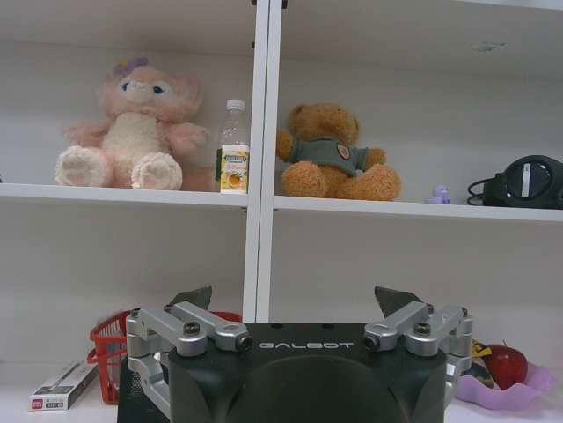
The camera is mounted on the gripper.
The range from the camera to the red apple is 64.7 centimeters.
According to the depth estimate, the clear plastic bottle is 60.9 centimeters from the camera.
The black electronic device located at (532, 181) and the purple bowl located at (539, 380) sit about 36.2 centimeters from each other.
